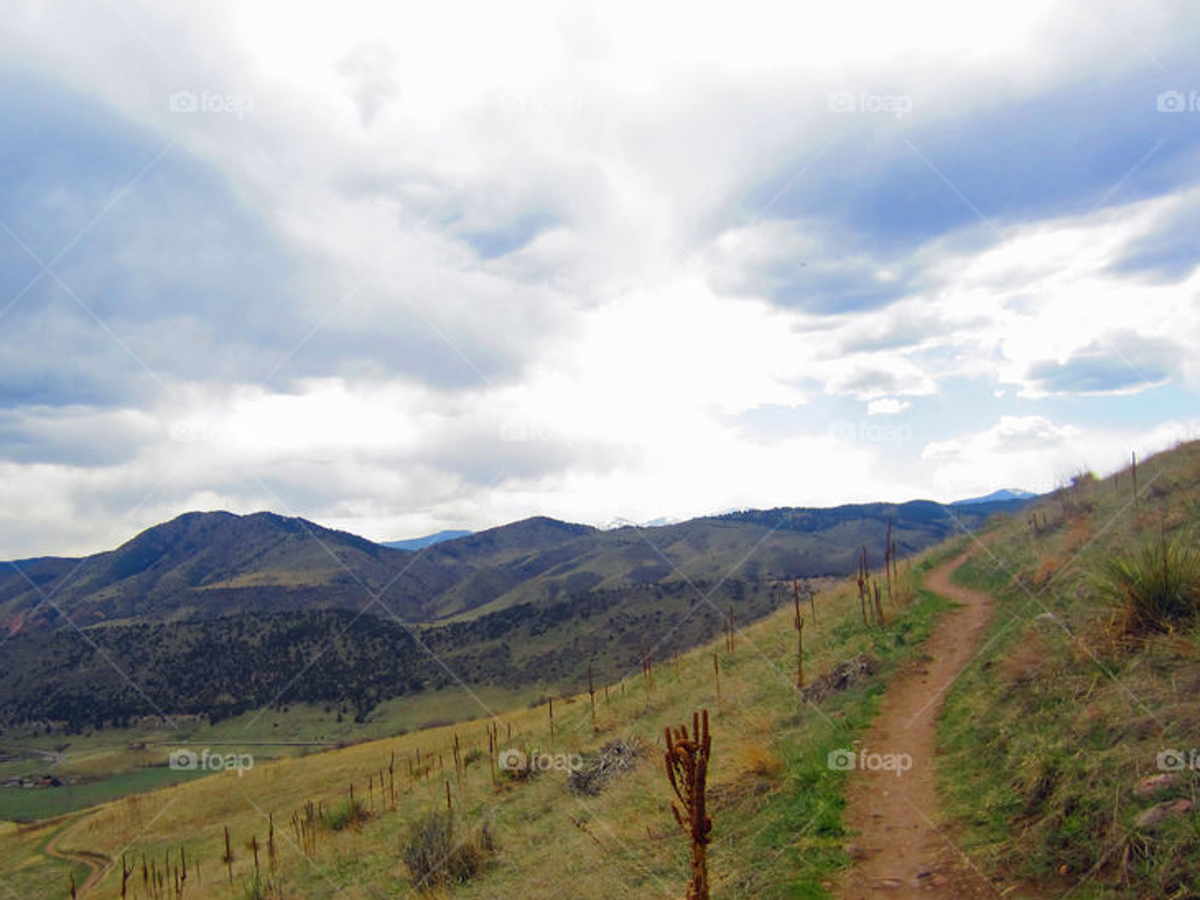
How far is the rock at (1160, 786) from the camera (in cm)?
586.3
